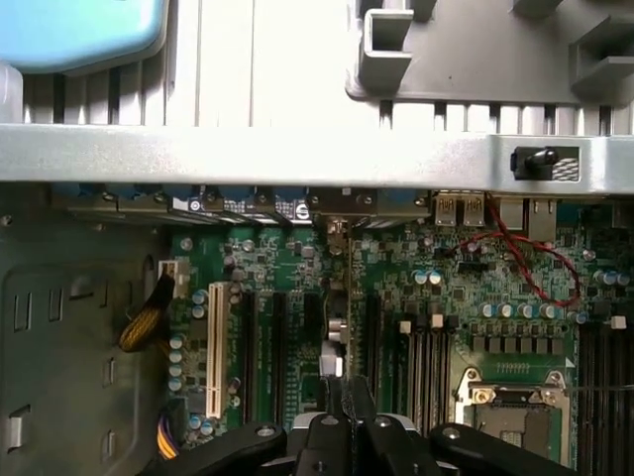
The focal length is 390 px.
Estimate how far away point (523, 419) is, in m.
0.258
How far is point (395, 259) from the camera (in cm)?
26.2
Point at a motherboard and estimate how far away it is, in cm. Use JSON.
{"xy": [428, 311], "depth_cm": 25.9}
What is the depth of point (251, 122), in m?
0.280
